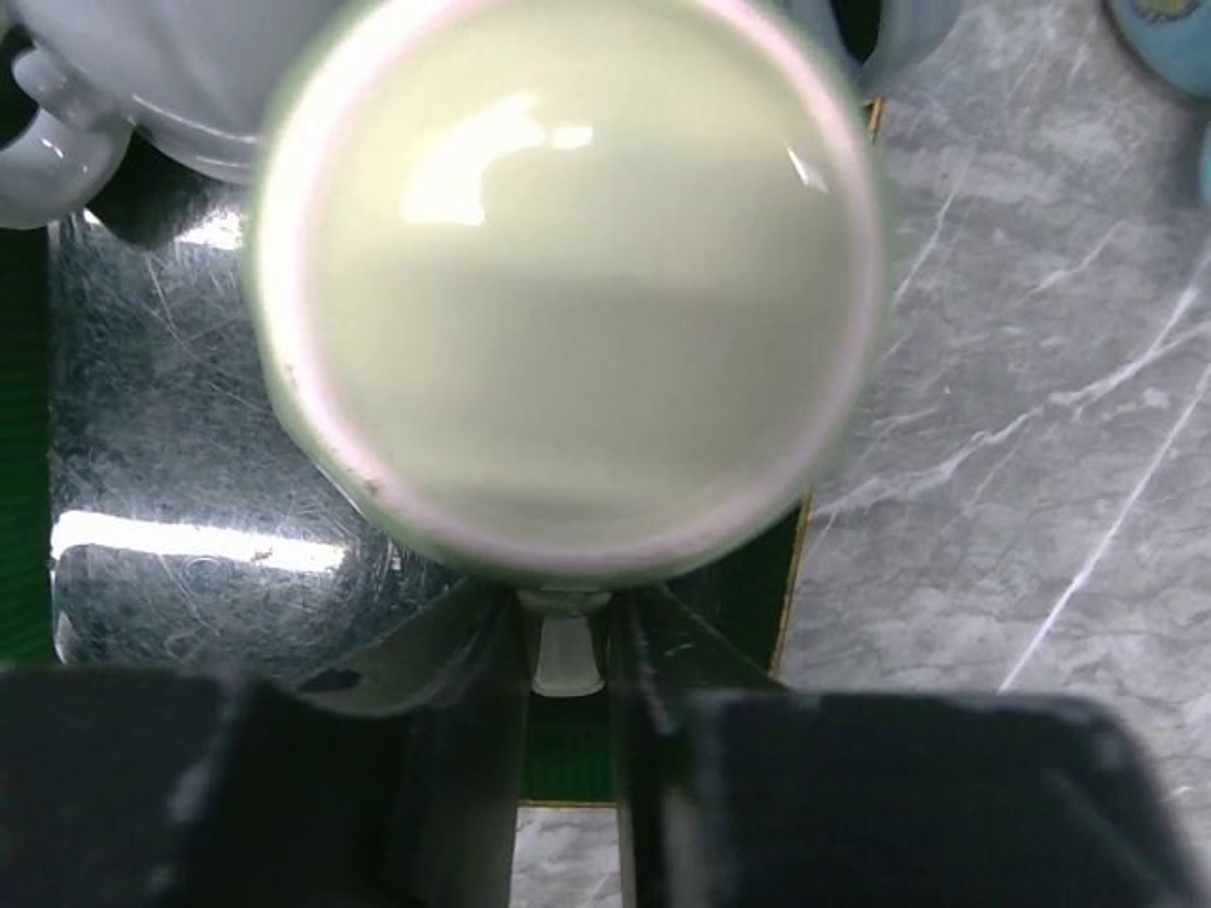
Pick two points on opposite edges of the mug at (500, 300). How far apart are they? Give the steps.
Physical size ≈ 7.6 cm
Endpoints: (248, 300), (886, 300)
Size in pixels = 886 − 248 = 638 px
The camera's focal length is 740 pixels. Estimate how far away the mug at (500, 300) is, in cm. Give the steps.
Distance from the camera = focal length × physical size ÷ size in pixels = 740 × 7.6 ÷ 638 = 8.8 cm
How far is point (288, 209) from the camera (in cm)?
8.0
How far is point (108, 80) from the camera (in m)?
0.111
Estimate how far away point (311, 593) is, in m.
0.180
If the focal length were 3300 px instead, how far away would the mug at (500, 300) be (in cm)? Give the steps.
Distance from the camera = focal length × physical size ÷ size in pixels = 3300 × 7.6 ÷ 638 = 39.3 cm
